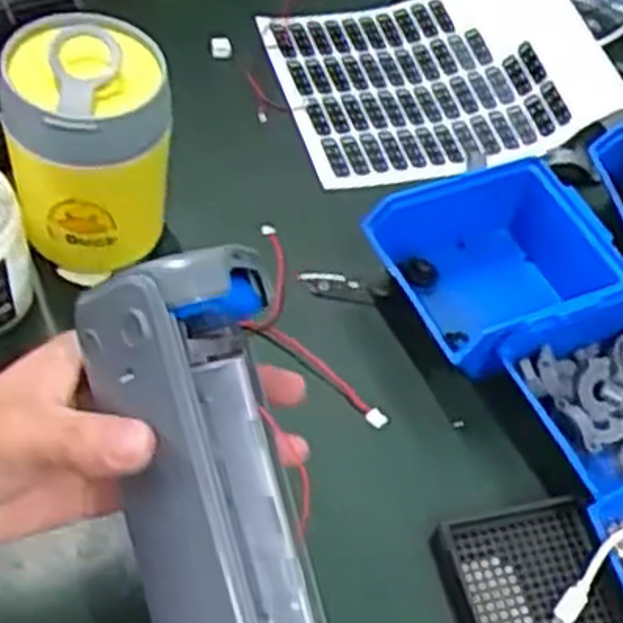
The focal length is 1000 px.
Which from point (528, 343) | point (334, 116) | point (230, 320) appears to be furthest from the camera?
point (334, 116)

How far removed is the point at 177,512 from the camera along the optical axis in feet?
1.27

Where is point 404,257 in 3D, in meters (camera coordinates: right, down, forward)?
(0.063, -0.037, 0.687)

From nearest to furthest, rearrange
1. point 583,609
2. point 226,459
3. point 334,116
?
point 226,459 → point 583,609 → point 334,116

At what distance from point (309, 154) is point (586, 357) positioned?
0.876 feet

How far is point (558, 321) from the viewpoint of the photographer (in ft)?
1.94

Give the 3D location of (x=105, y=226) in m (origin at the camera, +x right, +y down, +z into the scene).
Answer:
(-0.121, -0.050, 0.599)

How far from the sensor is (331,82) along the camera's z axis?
801 millimetres

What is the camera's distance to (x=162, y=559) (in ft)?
1.31

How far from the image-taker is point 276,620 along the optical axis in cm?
37.4

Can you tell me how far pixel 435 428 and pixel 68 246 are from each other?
10.05 inches

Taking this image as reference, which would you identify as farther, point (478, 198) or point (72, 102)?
point (478, 198)

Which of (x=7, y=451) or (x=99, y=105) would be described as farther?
(x=99, y=105)

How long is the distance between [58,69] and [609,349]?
1.203 feet

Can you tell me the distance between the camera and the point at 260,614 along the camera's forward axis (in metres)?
0.37

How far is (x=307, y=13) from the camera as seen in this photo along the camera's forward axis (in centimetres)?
84.6

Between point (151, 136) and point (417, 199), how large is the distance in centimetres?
18.3

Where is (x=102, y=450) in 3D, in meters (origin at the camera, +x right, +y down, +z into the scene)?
(-0.077, 0.051, 0.371)

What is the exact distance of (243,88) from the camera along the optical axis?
788 millimetres

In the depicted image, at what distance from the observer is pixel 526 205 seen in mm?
683

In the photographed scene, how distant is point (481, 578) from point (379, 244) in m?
0.23

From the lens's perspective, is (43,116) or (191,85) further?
(191,85)

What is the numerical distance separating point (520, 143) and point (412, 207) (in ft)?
0.57
